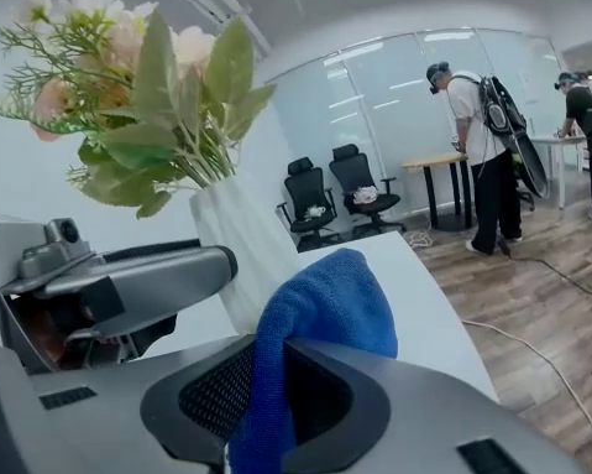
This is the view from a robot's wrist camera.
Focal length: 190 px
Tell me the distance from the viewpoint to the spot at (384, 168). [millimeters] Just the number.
2357
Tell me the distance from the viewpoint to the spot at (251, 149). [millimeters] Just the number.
1891
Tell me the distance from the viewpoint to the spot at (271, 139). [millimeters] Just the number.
2403
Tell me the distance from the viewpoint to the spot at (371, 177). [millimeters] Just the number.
2278
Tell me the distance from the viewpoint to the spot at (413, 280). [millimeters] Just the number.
293
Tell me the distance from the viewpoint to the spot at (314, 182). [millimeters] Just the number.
2351
